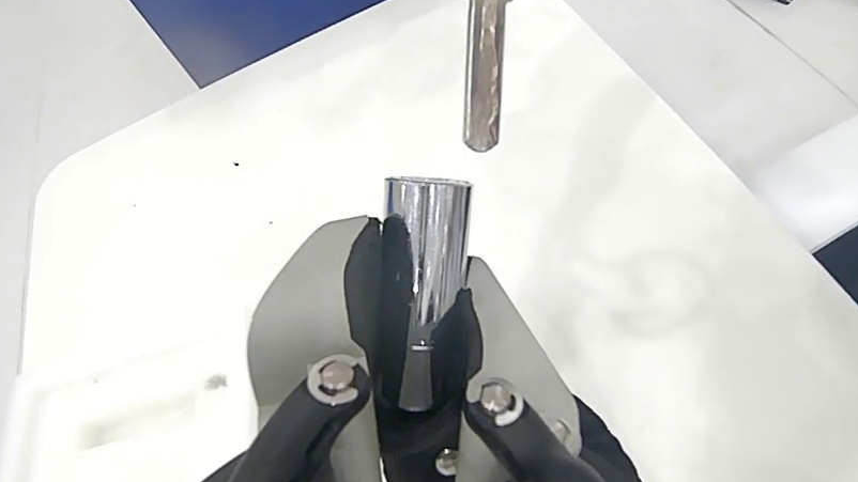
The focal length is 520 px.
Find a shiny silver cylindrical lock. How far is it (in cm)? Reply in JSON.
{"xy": [426, 214], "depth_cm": 10.5}
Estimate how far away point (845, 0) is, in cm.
116.3
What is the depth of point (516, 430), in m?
0.083
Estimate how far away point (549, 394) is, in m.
0.093
